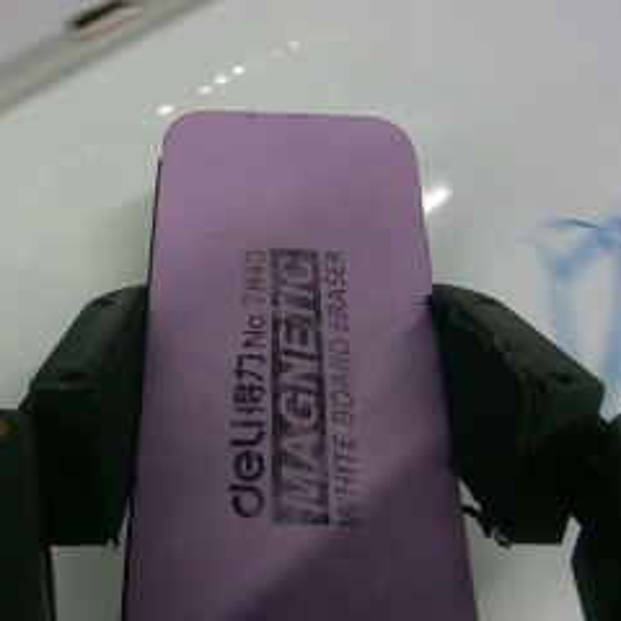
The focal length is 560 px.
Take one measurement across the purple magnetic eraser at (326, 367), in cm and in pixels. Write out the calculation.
Actual size ≈ 4.4 cm
Opposite edges: (146, 367), (438, 367)
Size in the image = 438 - 146 = 292 px
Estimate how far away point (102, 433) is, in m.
0.069
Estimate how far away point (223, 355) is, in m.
0.085
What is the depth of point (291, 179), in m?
0.098
